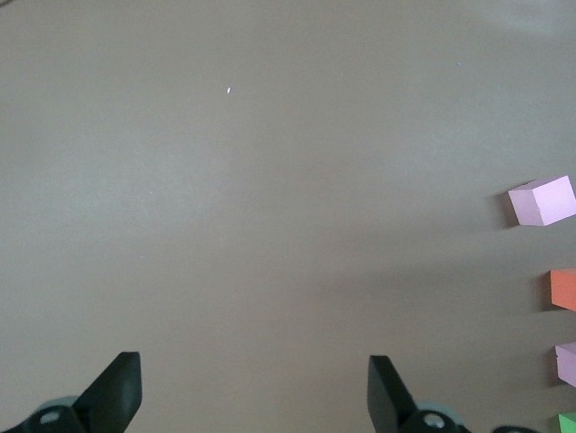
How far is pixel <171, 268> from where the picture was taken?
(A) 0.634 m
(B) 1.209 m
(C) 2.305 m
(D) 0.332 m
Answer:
A
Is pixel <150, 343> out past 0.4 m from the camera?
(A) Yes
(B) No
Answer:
A
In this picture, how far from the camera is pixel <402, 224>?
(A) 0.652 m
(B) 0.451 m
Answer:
A
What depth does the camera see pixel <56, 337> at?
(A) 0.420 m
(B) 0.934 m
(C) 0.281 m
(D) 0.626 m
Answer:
D
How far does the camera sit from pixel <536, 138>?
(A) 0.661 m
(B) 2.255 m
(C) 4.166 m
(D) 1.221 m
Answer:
A
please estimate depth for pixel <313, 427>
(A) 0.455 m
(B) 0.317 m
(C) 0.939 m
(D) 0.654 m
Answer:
D
